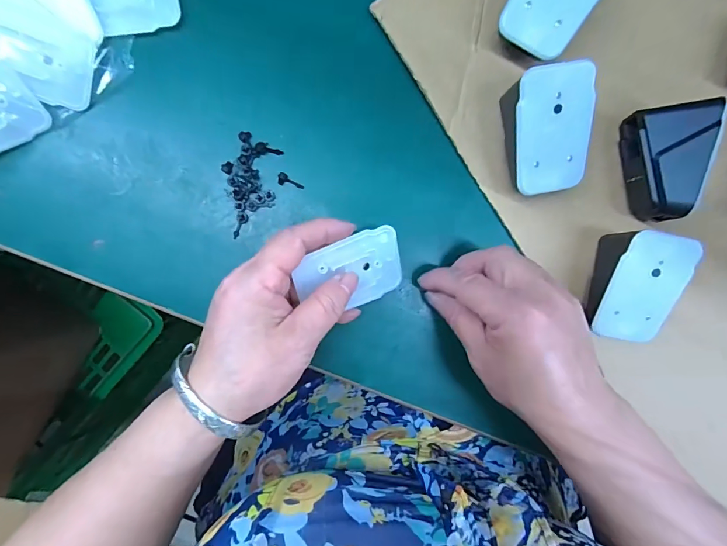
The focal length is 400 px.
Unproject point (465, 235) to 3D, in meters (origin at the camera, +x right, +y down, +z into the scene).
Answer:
(0.069, -0.025, 0.276)

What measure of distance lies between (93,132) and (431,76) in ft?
0.710

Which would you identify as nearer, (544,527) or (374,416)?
(544,527)

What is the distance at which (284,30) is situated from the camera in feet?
0.827

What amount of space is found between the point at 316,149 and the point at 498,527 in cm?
23.7

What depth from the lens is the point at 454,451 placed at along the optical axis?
0.286 meters

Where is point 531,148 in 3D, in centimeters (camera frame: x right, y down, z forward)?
(9.8, -7.3, 24.3)

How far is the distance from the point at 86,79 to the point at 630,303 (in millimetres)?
360

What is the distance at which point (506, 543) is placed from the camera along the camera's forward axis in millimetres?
183

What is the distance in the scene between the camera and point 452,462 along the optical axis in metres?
0.275

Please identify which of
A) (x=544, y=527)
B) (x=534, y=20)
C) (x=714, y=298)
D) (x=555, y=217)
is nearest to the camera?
(x=544, y=527)

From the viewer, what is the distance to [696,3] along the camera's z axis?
0.277m

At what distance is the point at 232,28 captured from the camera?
247 millimetres

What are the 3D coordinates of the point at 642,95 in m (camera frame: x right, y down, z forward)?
(0.182, -0.116, 0.275)

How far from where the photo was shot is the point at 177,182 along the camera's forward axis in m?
0.252

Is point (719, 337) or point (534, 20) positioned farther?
point (719, 337)

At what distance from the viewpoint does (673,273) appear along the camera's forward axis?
25.0 centimetres

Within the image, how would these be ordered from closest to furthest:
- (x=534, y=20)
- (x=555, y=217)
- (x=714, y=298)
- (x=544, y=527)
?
(x=544, y=527) < (x=534, y=20) < (x=555, y=217) < (x=714, y=298)

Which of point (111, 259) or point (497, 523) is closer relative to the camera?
point (497, 523)

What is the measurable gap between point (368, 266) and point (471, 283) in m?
0.063

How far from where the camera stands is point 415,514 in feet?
0.643

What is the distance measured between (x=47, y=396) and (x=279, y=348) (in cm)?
49.0

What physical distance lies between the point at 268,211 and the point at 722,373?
398 mm
